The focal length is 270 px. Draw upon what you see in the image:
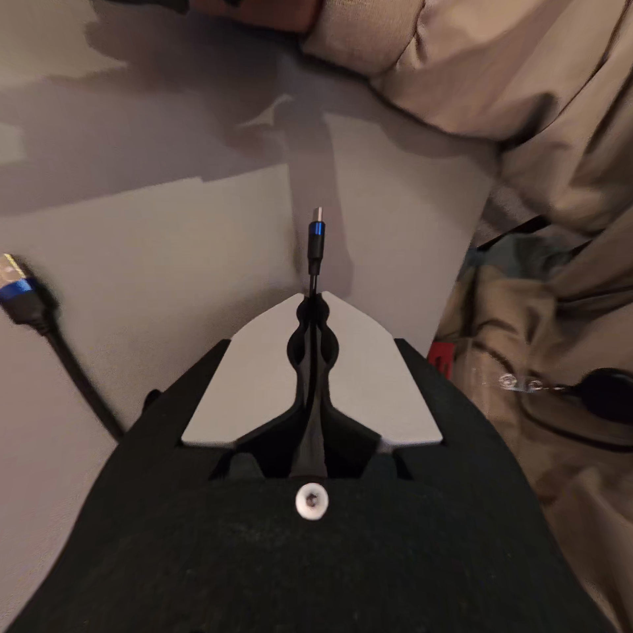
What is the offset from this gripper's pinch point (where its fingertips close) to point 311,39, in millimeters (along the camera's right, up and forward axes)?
(-1, 159, 19)

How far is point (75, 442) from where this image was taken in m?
0.115

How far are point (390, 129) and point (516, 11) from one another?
0.265 feet

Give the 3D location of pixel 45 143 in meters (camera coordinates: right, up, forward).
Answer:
(-0.134, 0.085, 0.131)

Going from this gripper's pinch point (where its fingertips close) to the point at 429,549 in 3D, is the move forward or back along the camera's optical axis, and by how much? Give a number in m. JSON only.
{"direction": "back", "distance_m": 0.100}

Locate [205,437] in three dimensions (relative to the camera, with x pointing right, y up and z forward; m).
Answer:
(-0.027, -0.029, 0.064)

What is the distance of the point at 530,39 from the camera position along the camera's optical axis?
0.523 feet

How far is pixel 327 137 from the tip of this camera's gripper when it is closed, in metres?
0.119

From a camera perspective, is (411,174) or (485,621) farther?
(411,174)

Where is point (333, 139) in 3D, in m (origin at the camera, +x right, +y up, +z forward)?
(0.011, 0.121, 0.182)

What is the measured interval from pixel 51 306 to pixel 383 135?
227 mm

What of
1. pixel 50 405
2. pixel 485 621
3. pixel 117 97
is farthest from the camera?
pixel 117 97

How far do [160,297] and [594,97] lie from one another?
11.62 inches

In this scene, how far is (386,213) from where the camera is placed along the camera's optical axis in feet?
0.611

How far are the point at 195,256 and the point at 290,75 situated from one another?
14.5 centimetres

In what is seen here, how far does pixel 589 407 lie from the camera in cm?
17.0

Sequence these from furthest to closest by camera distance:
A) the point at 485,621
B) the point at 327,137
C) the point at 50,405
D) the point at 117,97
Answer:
the point at 327,137 → the point at 117,97 → the point at 50,405 → the point at 485,621

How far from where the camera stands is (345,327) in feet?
0.327

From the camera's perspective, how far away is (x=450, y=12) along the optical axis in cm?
14.3

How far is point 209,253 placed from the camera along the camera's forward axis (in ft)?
0.478

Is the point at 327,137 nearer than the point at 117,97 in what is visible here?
No

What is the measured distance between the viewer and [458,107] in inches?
7.49

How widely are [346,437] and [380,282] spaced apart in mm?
124

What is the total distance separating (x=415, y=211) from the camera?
0.194 metres

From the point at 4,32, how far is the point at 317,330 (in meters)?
0.218

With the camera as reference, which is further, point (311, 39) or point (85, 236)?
point (311, 39)

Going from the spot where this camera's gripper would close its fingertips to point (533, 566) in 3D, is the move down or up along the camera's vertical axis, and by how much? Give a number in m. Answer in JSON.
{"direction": "down", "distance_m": 0.052}
